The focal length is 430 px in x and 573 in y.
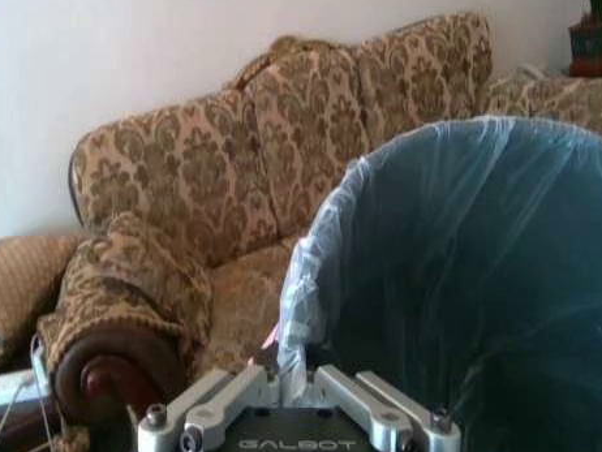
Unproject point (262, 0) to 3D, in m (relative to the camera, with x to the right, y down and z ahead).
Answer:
(-0.188, -0.810, 2.010)

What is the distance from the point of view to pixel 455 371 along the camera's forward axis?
304mm

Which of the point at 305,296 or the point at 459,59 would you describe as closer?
the point at 305,296

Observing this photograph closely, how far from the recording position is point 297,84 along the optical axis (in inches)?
73.81

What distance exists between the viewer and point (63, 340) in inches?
42.12

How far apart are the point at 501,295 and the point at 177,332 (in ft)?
3.647

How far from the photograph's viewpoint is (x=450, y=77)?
2.125 m

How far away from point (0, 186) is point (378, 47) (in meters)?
1.732

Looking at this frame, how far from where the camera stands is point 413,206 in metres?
0.264

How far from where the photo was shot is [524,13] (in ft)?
8.909

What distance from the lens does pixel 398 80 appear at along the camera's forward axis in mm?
2029

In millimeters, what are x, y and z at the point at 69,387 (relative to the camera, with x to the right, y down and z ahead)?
(-612, 320, 1069)

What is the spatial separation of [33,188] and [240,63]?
3.346 feet

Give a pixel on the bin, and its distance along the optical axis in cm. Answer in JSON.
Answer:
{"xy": [491, 292], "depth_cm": 28.7}

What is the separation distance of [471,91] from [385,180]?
2.142m

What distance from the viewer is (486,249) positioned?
0.909 ft

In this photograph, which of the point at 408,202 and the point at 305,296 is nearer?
the point at 305,296

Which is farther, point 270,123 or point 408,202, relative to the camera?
point 270,123
